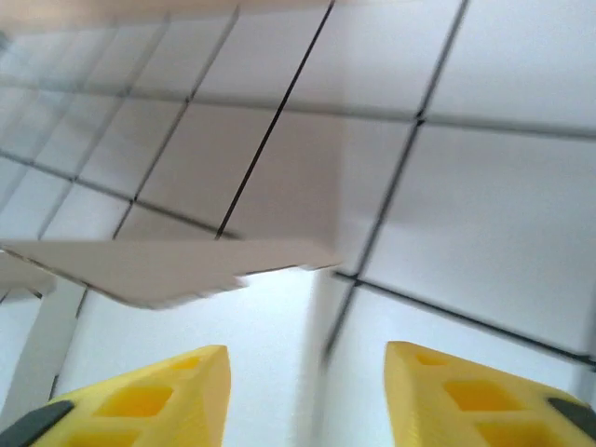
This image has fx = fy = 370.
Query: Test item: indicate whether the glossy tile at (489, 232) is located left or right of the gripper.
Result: Right
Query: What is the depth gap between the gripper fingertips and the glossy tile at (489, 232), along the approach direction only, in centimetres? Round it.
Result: 9cm
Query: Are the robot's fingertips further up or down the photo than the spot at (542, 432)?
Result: Up
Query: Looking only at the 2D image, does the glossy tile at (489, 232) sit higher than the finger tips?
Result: Yes
